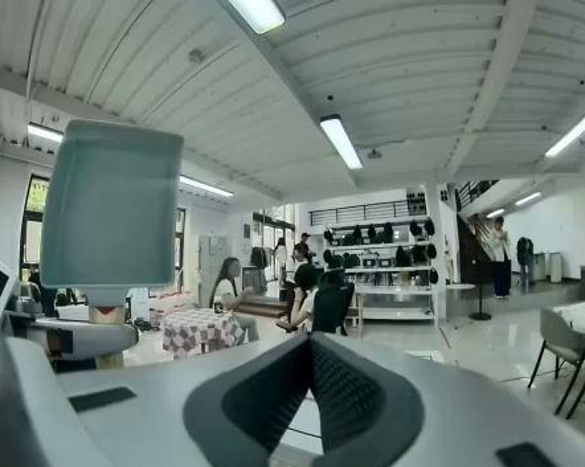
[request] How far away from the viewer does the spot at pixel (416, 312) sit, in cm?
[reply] It's roughly 314.7 cm from the lens.
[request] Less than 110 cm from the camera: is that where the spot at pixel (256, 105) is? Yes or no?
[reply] No.
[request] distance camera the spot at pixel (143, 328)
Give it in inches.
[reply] I'd estimate 120.4 in.
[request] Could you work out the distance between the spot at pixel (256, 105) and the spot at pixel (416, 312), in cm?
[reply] The distance is about 416.6 cm.
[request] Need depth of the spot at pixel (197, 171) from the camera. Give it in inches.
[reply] Estimated at 139.3 in.
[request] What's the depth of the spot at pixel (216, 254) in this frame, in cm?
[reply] The camera is 496.1 cm from the spot at pixel (216, 254).
